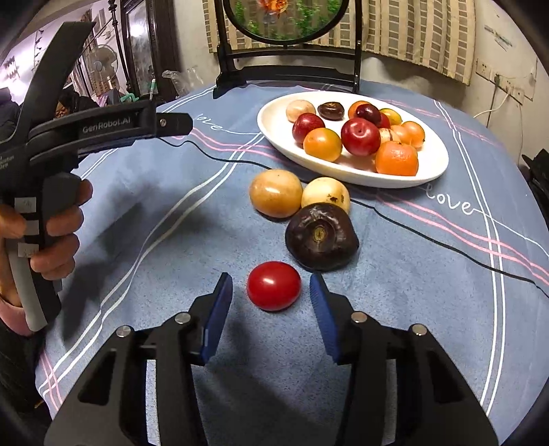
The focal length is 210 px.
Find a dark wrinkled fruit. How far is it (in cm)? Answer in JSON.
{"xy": [320, 236], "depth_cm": 12.9}
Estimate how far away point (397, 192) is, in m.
0.184
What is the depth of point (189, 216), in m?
0.183
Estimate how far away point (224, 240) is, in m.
0.165
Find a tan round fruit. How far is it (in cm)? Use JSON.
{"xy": [276, 193], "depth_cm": 16.3}
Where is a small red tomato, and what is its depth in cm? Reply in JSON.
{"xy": [273, 285], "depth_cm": 11.5}
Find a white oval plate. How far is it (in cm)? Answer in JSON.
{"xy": [432, 164], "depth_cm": 18.9}
